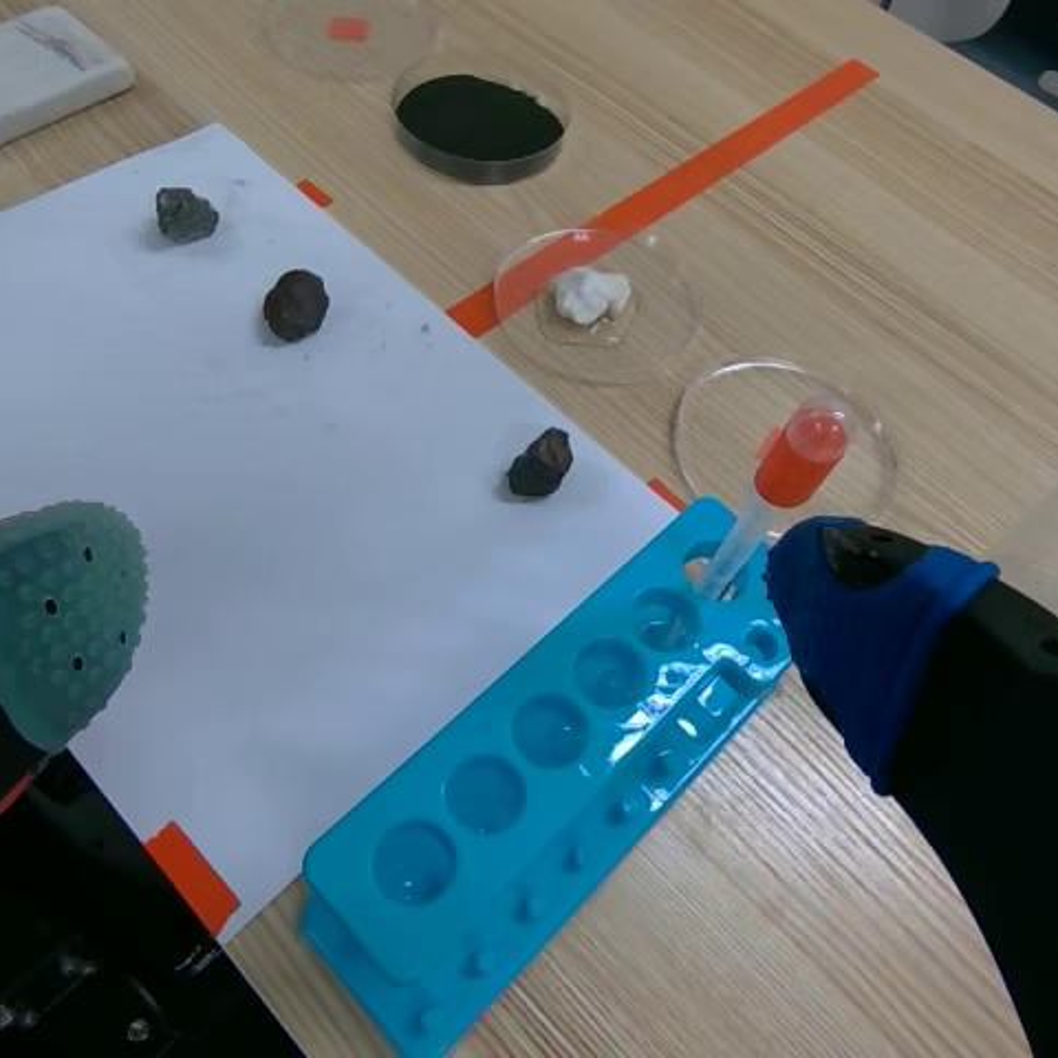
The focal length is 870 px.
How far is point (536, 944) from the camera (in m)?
0.243
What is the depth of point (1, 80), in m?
0.387
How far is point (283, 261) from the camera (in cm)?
37.2
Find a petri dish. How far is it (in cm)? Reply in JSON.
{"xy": [631, 347], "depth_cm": 37.3}
